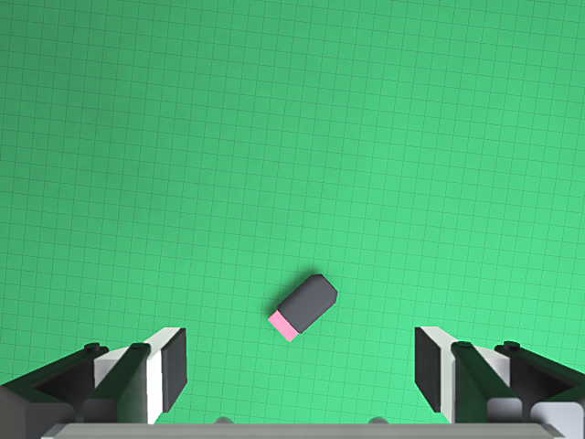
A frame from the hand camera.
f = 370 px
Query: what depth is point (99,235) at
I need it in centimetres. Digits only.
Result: 27.1
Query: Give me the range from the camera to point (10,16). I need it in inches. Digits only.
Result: 10.4
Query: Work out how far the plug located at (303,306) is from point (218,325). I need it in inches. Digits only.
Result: 2.7
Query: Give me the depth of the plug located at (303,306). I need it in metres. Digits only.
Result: 0.260
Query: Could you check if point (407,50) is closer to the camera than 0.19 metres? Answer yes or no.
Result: no
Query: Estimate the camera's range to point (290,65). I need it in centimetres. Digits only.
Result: 26.6
